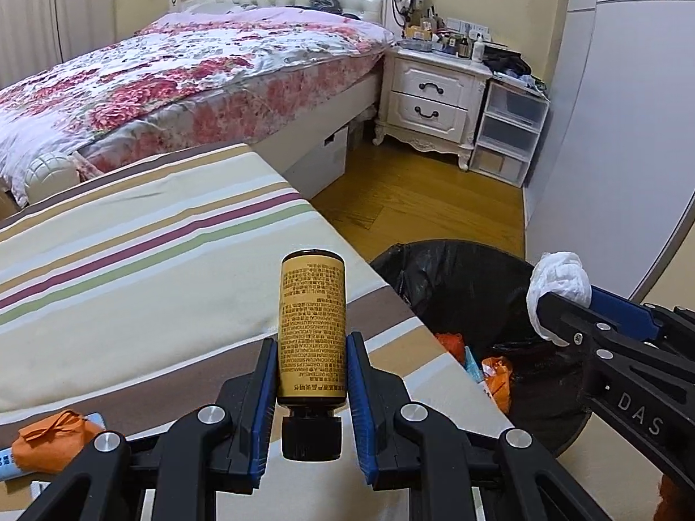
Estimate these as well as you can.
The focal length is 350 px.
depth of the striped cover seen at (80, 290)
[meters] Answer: The striped cover seen at (80, 290) sits about 0.224 meters away.
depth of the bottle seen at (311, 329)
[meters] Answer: The bottle seen at (311, 329) sits about 0.106 meters away.
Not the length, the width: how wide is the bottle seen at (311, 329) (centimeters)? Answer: About 2.1 centimeters, judging by the image.
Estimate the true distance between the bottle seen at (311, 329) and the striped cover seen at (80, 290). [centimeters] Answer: Straight line: 21.2 centimeters.
